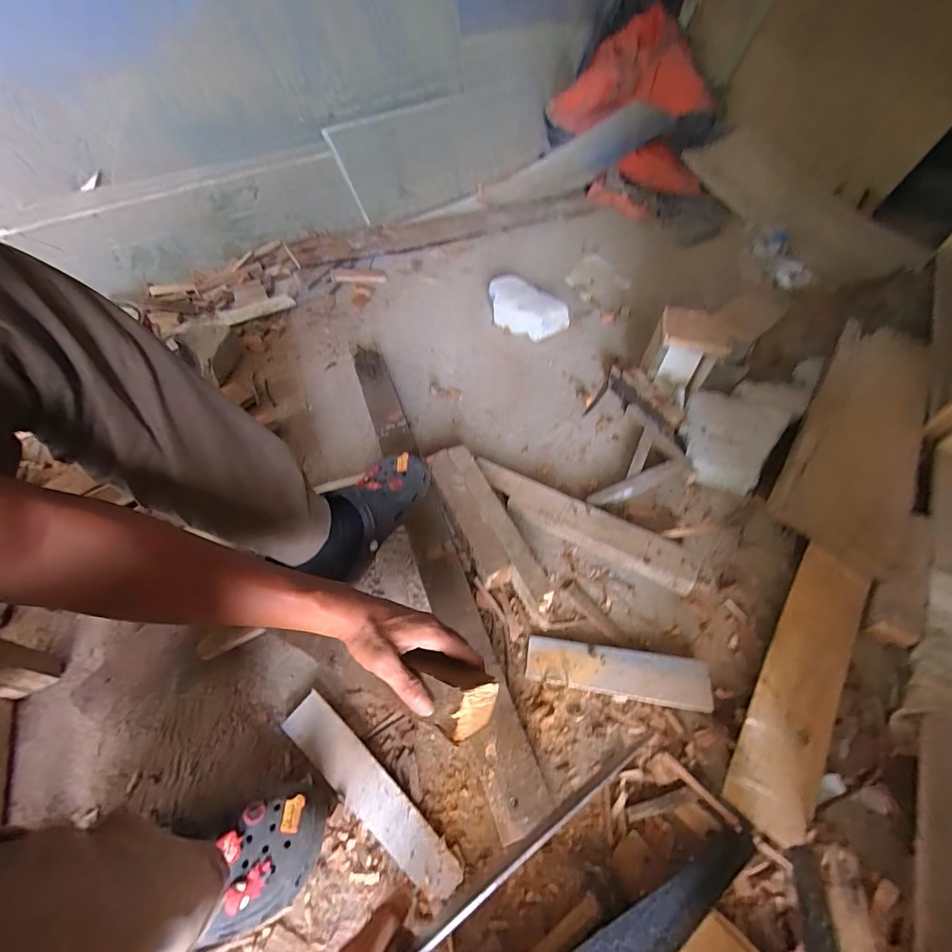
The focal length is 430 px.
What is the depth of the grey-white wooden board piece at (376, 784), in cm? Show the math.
Opposite edges: (297, 706), (452, 893)
Real span ≈ 28.6 cm
Span in the image = sqrt((452 - 297)^2 + (893 - 706)^2) = 243 px
Depth = focal length * real span / span in the image = 430 * 28.6 / 243 = 50.6 cm
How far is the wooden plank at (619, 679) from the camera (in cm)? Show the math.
Opposite edges: (526, 658), (711, 689)
Real span ≈ 25.7 cm
Span in the image = sqrt((711 - 526)^2 + (689 - 658)^2) = 188 px
Depth = focal length * real span / span in the image = 430 * 25.7 / 188 = 58.8 cm
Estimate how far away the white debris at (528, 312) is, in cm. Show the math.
Opposite edges: (488, 284), (568, 327)
Real span ≈ 23.2 cm
Span in the image = sqrt((568 - 488)^2 + (327 - 284)^2) = 91 px
Depth = focal length * real span / span in the image = 430 * 23.2 / 91 = 109.6 cm
